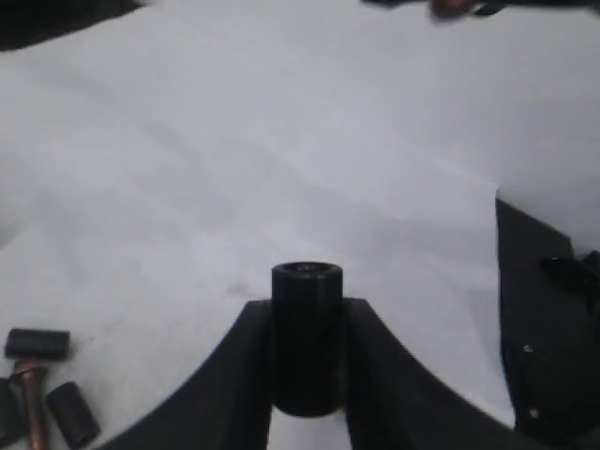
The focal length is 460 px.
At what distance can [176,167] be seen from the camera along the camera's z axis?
46.7cm

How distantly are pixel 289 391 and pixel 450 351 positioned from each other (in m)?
0.358

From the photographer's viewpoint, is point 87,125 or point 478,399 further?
point 87,125

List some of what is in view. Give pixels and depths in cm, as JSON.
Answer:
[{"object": "black sleeve", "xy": [307, 356], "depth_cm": 10.4}, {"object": "bolt", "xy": [33, 402], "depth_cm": 26.4}]

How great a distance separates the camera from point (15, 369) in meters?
0.272

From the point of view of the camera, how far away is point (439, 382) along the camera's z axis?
79 millimetres

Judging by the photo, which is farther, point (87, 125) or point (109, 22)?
point (109, 22)

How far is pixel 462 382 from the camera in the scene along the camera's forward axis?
1.320 ft

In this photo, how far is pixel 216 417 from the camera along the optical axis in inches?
2.70

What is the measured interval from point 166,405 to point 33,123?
444 mm

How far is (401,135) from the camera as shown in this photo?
2.227ft

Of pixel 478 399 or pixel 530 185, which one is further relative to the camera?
pixel 530 185

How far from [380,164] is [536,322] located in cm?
26.0

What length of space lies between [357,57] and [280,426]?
48.9cm

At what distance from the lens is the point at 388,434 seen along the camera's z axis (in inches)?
2.49

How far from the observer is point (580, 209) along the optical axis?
0.645m

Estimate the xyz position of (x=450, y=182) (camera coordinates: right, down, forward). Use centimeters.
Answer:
(21.0, -3.2, 65.3)

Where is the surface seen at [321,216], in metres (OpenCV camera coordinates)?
(0.022, 0.012, 0.494)
